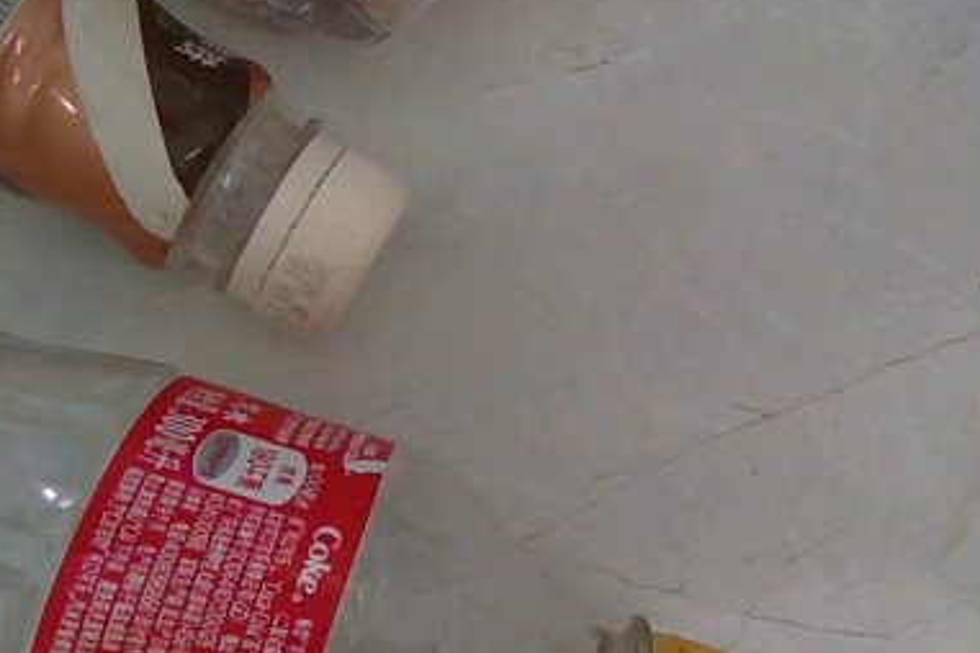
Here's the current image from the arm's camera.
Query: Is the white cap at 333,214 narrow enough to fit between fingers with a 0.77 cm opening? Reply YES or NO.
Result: NO
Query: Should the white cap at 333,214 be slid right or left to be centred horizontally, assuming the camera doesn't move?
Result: right
